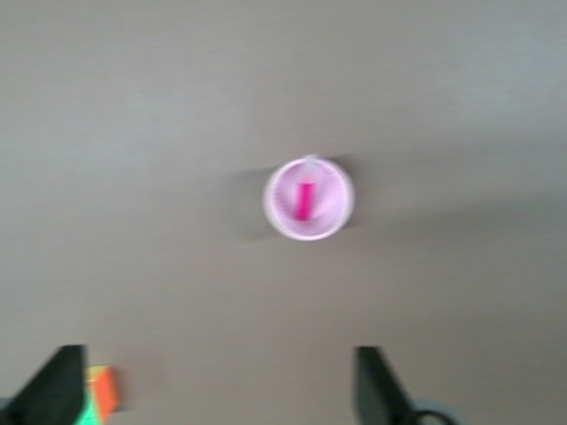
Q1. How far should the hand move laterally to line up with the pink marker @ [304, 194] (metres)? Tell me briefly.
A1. Maybe 0.071 metres to the right.

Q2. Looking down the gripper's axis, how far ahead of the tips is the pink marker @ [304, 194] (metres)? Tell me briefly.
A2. I'd say 0.365 metres.

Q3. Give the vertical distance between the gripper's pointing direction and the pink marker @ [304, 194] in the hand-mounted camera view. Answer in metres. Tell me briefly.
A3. Move 0.038 metres up.

